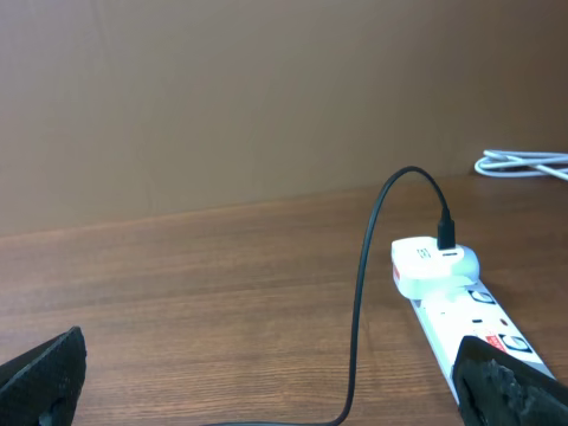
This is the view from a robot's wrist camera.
Compare pixel (514, 204) with pixel (278, 382): which one is closer to the camera? Answer: Pixel (278, 382).
Camera-to-pixel (305, 201) range, in cm? Round it. Answer: 61 cm.
How far into the scene is pixel (71, 97), counting from the camera, in cm? Round it. Answer: 55 cm.
